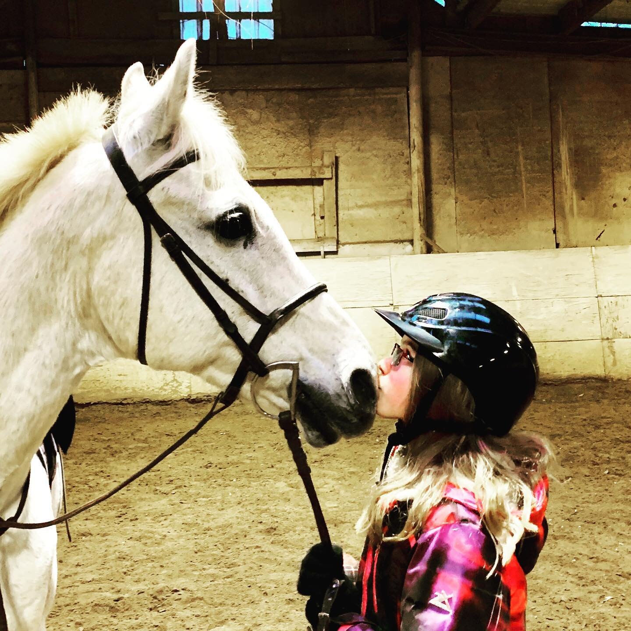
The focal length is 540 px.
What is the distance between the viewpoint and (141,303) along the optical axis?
1.11m

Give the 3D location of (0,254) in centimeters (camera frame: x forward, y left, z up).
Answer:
(109, 64, 12)

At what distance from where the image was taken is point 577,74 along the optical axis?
22.5ft

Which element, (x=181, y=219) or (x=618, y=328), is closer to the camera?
(x=181, y=219)

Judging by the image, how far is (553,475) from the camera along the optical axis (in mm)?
1226

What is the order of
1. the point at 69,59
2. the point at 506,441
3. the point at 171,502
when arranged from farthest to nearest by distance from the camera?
the point at 69,59 > the point at 171,502 > the point at 506,441

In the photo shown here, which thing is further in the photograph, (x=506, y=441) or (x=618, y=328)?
(x=618, y=328)

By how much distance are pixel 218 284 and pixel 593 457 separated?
3645 millimetres

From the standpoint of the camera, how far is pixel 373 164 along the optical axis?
6617 mm

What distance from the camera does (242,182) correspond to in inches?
45.6

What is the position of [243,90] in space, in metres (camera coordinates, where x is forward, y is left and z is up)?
(6.52, 0.87, 2.72)

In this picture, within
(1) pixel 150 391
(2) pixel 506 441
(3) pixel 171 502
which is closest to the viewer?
(2) pixel 506 441

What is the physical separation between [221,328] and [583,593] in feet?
7.90

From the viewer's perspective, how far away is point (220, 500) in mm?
3482

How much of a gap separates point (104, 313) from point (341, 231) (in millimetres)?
5661

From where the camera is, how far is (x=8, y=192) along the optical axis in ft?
3.63

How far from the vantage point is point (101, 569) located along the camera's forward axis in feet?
9.18

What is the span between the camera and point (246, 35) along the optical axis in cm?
658

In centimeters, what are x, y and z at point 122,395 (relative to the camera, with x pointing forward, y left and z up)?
(494, 176, -73)

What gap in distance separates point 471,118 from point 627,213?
7.60 ft

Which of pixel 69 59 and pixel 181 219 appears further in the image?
pixel 69 59

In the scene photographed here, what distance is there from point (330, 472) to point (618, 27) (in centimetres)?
692

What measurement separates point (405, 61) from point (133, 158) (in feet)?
21.1
